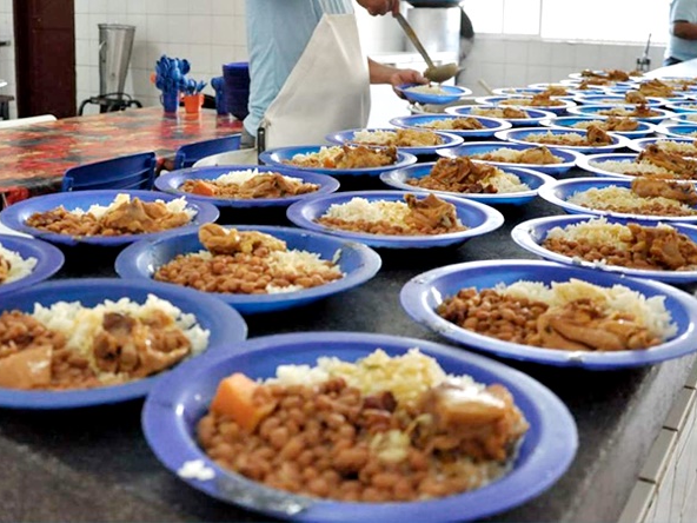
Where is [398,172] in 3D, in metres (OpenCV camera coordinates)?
(0.14, -0.24, 2.28)

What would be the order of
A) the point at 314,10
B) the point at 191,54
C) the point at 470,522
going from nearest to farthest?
the point at 470,522 < the point at 314,10 < the point at 191,54

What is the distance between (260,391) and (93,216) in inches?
36.2

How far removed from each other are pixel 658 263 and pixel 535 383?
2.21 feet

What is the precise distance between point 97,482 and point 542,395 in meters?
0.51

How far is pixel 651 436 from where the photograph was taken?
123 centimetres

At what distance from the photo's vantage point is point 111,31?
705 cm

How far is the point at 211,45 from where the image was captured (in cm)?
702

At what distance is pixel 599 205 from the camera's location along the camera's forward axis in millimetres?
2019

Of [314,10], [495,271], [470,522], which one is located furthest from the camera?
[314,10]

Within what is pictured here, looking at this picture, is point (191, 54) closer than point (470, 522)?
No

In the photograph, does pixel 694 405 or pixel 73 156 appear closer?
pixel 694 405

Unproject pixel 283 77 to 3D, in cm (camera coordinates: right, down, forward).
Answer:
(-24, -66, 304)

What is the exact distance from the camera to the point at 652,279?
57.7 inches

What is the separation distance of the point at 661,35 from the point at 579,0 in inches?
31.5

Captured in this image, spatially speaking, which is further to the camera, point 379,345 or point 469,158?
point 469,158

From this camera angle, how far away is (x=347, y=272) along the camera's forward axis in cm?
151

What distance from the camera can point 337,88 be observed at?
3041 mm

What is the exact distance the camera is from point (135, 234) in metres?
1.60

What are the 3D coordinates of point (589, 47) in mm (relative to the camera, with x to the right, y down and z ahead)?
(2204, -1956, 7734)

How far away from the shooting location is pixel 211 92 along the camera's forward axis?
726 centimetres

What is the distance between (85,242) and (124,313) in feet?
1.49

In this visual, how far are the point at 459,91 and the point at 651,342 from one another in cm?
293
